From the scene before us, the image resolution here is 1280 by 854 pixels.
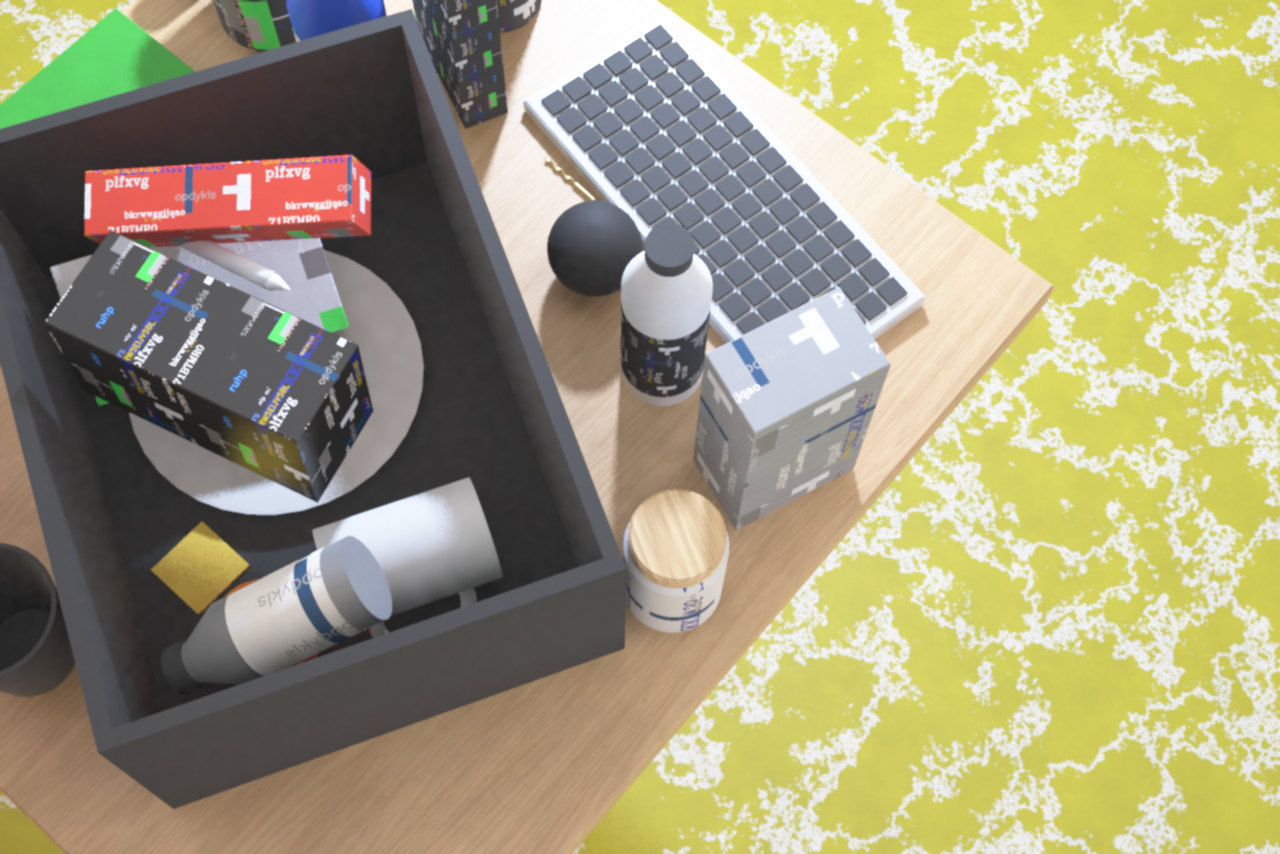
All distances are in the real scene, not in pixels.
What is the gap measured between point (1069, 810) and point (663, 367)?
98.8 centimetres

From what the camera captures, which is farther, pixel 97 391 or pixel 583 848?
pixel 583 848

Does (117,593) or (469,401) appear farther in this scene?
(469,401)

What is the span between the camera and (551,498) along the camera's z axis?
1151mm

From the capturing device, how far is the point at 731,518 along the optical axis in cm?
114.1

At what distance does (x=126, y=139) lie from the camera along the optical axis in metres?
1.100

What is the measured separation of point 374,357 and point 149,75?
0.929ft

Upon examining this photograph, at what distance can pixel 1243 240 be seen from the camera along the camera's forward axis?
214.6cm

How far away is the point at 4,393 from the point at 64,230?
120 millimetres

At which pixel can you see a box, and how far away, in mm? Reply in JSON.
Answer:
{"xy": [213, 365], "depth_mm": 983}

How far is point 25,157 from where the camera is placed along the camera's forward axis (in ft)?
3.542

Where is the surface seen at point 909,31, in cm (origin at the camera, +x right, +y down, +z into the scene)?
(35.5, -52.1, 225.9)

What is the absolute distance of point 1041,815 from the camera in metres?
1.869

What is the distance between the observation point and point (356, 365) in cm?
100.6

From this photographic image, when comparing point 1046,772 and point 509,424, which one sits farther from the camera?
point 1046,772

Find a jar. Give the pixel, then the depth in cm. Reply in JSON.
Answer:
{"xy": [675, 560], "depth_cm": 102.7}

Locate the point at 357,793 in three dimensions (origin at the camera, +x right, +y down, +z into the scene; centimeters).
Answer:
(-17.7, 23.0, 107.7)

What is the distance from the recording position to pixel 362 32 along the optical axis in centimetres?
109.3

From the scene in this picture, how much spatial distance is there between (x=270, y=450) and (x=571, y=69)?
0.432 metres
